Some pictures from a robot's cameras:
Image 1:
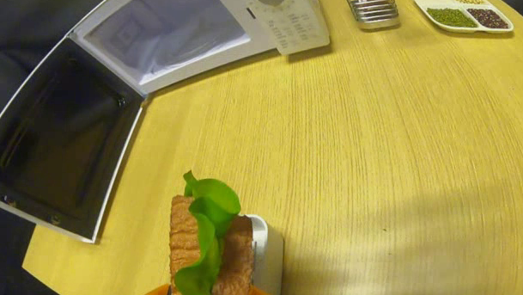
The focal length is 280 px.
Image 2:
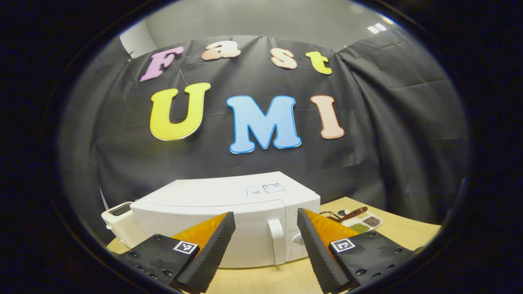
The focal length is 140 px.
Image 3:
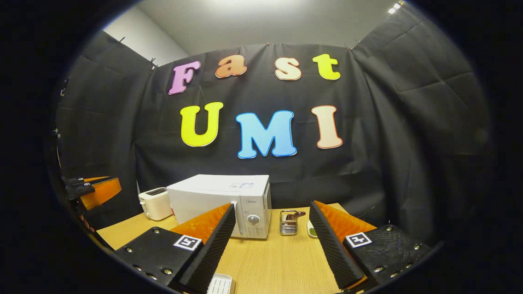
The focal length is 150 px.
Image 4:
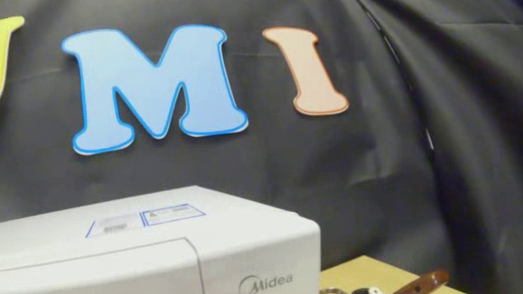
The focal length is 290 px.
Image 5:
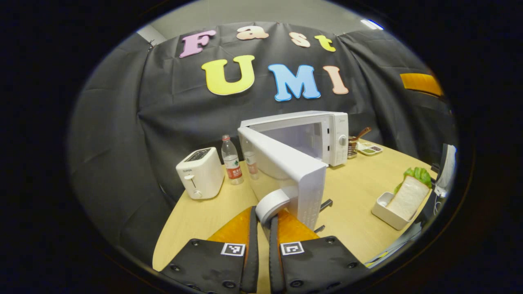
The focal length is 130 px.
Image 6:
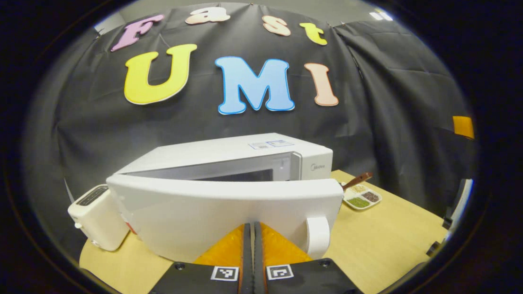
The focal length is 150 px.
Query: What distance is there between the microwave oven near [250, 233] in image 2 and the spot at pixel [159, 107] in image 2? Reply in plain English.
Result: Roughly 73.5cm.
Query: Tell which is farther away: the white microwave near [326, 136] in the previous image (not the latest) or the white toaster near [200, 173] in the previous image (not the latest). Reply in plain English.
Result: The white microwave.
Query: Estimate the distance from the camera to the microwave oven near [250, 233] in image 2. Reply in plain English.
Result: I'd say 20.8cm.
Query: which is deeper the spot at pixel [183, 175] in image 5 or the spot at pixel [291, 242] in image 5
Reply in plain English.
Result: The spot at pixel [183, 175] in image 5 is deeper.
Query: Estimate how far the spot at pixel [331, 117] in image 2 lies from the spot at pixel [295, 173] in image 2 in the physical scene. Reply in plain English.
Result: It's about 46.0cm.
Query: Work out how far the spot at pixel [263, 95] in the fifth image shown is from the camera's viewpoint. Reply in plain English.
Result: It's roughly 76.3cm from the lens.
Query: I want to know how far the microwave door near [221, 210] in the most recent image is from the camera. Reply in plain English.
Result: 13.4cm from the camera.
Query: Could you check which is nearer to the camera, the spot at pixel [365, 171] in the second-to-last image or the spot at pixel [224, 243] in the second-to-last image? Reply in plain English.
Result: I'd say the spot at pixel [224, 243] in the second-to-last image.
